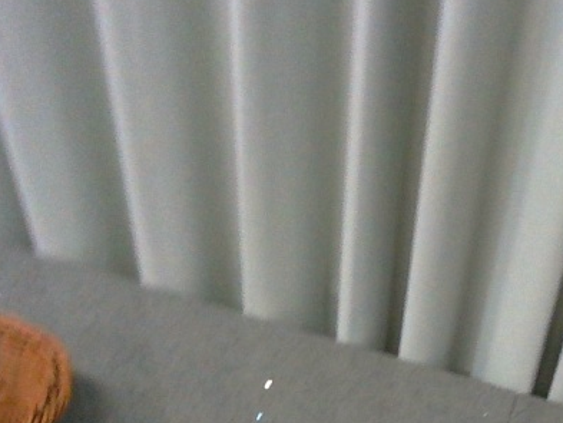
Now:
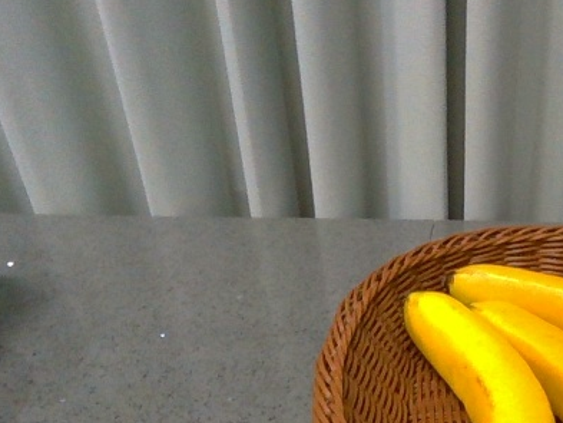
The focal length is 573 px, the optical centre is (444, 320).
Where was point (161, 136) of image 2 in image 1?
[268, 248]
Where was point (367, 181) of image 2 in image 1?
[459, 329]
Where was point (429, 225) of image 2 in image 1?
[510, 400]
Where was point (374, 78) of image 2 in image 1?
[490, 242]
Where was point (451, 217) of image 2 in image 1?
[536, 391]
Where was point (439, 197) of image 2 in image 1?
[528, 368]
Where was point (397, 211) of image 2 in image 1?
[482, 370]
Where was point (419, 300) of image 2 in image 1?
out of view
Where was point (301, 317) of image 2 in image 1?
out of view
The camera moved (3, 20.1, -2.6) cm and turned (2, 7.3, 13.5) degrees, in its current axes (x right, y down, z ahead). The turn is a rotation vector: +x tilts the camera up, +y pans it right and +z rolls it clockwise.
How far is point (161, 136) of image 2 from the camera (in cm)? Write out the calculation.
In image 1: (268, 248)
Lens distortion: small
With the camera's turn undone = (268, 248) rotated by (-2, -7.3, -13.5) degrees = (175, 319)
Shift in y = 319 - 136 = 183 px
Pixels from centre = 319 - 320 = -1 px
Depth = (focal length * move down - pixels from centre * move ahead) / shift = (573 * 20.1 - (-1) * (-2.6)) / 183 = (11517.3 - 2.6) / 183 = 11514.7 / 183 = 62.9 cm
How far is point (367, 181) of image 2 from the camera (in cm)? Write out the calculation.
In image 1: (459, 329)
Lens distortion: small
With the camera's turn undone = (459, 329) rotated by (-2, -7.3, -13.5) degrees = (391, 354)
Shift in y = 354 - 181 = 173 px
Pixels from centre = 354 - 320 = 34 px
Depth = (focal length * move down - pixels from centre * move ahead) / shift = (573 * 20.1 - 34 * (-2.6)) / 173 = (11517.3 - (-88.4)) / 173 = 11605.7 / 173 = 67.1 cm
